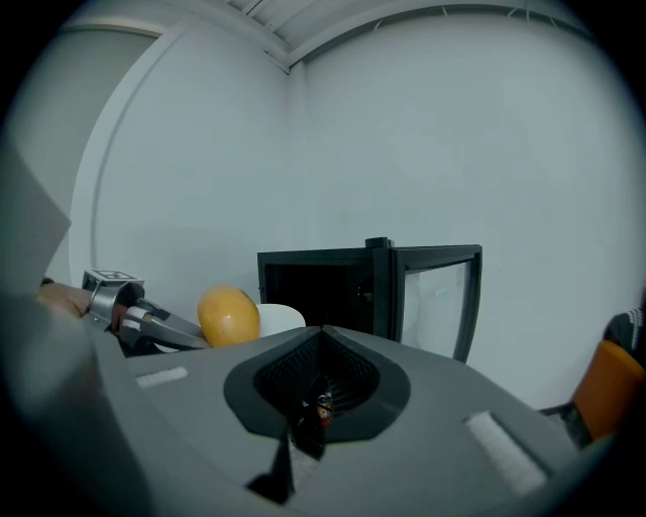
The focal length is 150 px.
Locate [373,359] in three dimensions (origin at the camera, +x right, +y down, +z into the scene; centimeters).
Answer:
(2.5, 5.1, 6.5)

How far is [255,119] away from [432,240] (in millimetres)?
1123

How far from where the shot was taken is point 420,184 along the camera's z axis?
1.709 feet

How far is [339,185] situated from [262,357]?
769 mm

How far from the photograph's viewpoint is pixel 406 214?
0.565 m

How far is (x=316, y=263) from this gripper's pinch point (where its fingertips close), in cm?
21.9

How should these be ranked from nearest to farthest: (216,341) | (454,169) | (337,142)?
(216,341) → (454,169) → (337,142)

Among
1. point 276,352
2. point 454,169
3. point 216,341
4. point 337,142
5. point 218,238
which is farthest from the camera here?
point 337,142

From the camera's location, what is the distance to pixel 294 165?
2.803 ft

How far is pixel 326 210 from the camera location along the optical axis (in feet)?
2.492

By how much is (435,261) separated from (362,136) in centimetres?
72.1

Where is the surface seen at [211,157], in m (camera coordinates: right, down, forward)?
(-0.519, -0.455, 0.536)

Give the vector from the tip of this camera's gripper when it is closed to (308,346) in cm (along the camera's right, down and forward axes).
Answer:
(-0.3, 0.4, -2.0)

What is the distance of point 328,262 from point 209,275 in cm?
56.7

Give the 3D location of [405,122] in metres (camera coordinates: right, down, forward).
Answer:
(0.370, -0.605, 0.513)

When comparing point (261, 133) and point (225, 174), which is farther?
point (261, 133)

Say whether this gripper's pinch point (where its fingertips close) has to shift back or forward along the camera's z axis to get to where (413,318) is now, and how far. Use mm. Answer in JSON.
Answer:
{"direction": "forward", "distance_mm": 128}

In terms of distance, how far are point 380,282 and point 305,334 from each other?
146 mm

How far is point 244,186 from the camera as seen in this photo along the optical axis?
678 millimetres

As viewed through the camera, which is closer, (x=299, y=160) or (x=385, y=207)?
(x=385, y=207)

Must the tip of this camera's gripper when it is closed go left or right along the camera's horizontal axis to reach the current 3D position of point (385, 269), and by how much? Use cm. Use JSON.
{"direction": "right", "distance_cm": 9.0}

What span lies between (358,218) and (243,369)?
0.685m

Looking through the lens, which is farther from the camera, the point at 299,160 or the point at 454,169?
the point at 299,160

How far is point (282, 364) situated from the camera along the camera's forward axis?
0.067 metres

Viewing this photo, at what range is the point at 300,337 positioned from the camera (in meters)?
0.089

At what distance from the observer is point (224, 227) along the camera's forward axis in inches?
24.12

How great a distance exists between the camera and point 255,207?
2.392 feet
